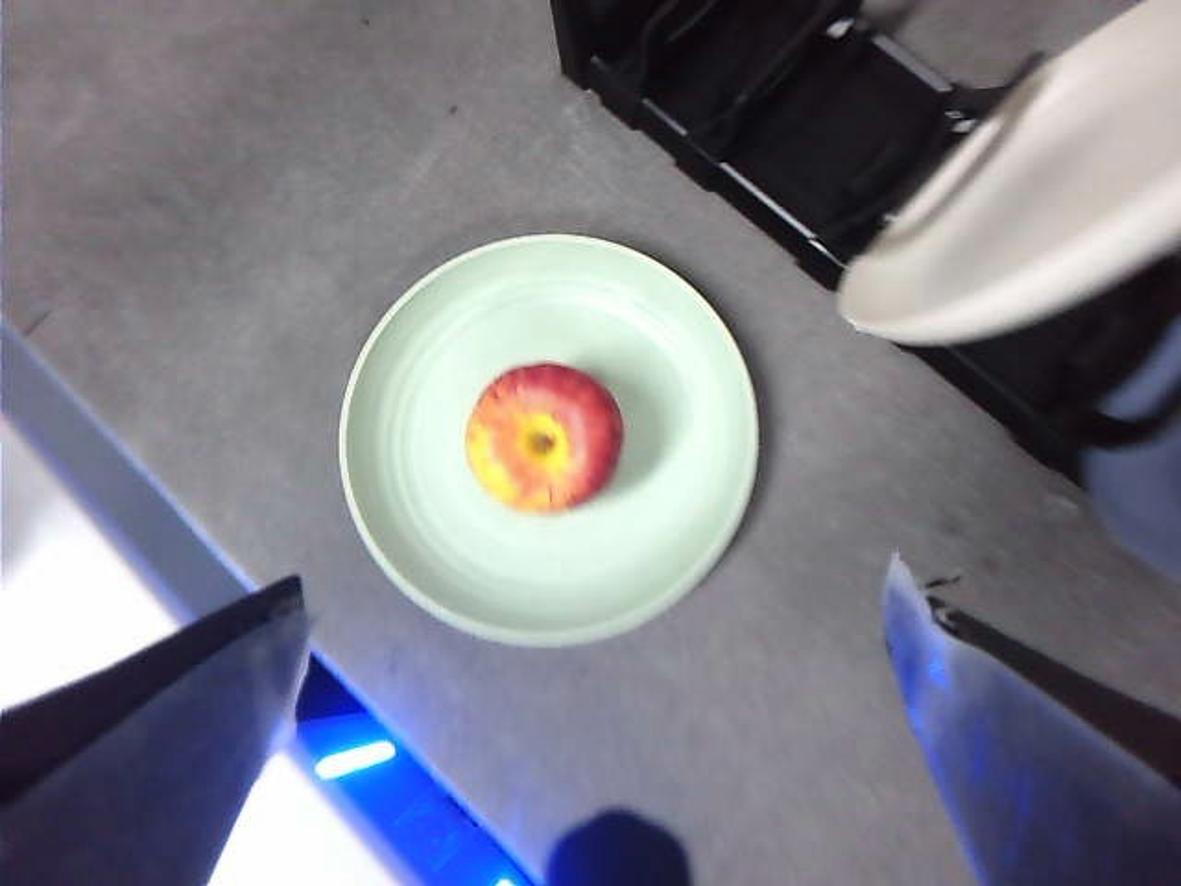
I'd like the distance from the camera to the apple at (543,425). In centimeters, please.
35.1 cm, roughly.

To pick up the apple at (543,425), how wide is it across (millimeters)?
About 66 mm across.

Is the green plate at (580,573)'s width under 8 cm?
no

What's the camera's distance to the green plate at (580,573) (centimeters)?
Approximately 40.1 cm.

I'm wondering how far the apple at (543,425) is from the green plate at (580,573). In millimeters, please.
It's about 88 mm.

